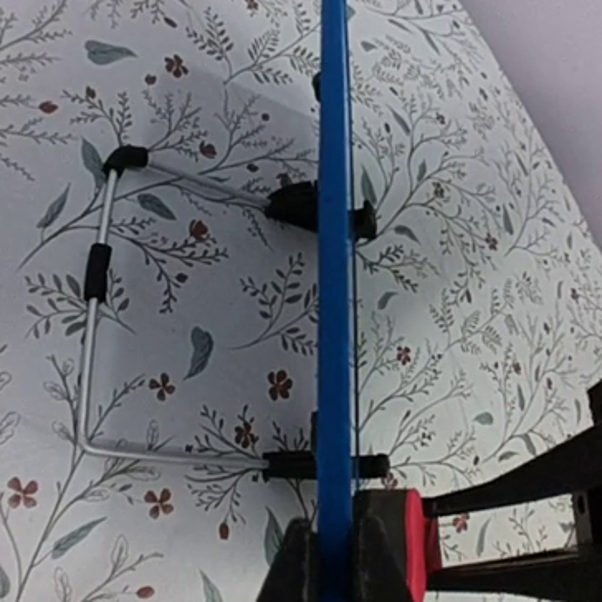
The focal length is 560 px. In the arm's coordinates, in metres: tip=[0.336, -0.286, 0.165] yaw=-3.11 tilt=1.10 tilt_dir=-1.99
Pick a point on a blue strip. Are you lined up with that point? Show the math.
Blue strip: at (334, 111)
Going straight down, the gripper lands at: (81, 515)
Gap right in the picture ~ -0.007 m (as if seen from straight overhead; perspective puts the point's pixel right of the landing spot)
Gap up in the picture ~ 0.088 m
Picture right, in the arm's axes = (cos(yaw), sin(yaw)) = (cos(-3.11), sin(-3.11)) = (-1.000, -0.032)
Picture up, in the arm's axes = (-sin(yaw), cos(yaw)) = (0.032, -1.000)
Move = gap right * picture right + gap up * picture up = -0.007 * (-1.000, -0.032) + 0.088 * (0.032, -1.000) = (0.010, -0.088) m
Target = tip + move = (0.336, -0.286) + (0.010, -0.088) = (0.346, -0.374) m
Length of the move = sqrt(0.010**2 + (-0.088)**2) = 0.089 m
Lined up (within 0.02 m)? 0.089 >= 0.02, so no
